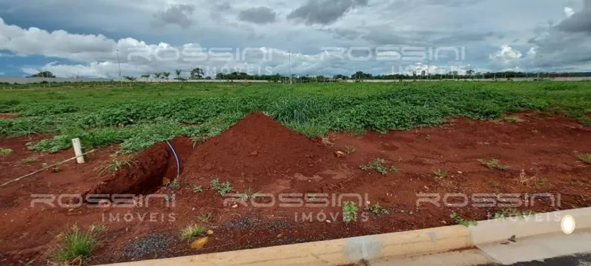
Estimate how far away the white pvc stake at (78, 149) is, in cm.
439.6
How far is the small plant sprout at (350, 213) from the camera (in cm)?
291.2
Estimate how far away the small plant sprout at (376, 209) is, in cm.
297.3
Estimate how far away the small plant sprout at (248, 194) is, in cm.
329.1
